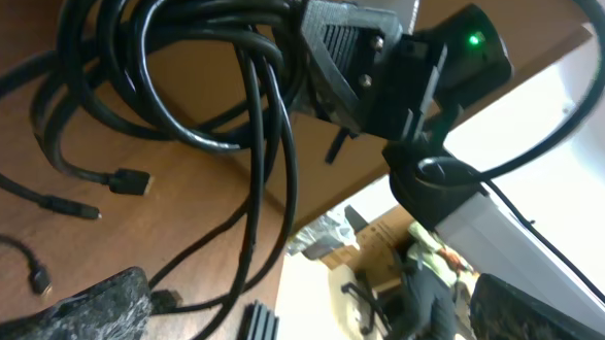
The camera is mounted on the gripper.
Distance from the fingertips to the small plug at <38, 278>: 16.6 inches.
